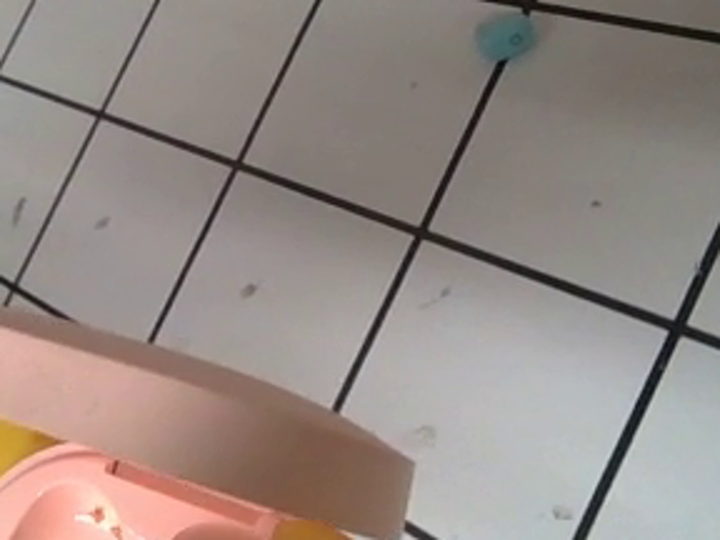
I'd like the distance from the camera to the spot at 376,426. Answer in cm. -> 37.7 cm
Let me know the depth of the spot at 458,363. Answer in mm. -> 370 mm
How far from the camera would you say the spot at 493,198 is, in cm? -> 38.3 cm
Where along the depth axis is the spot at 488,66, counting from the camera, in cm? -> 40.0 cm
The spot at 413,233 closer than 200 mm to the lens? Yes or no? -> no
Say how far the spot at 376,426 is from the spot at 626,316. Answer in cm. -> 9.7 cm
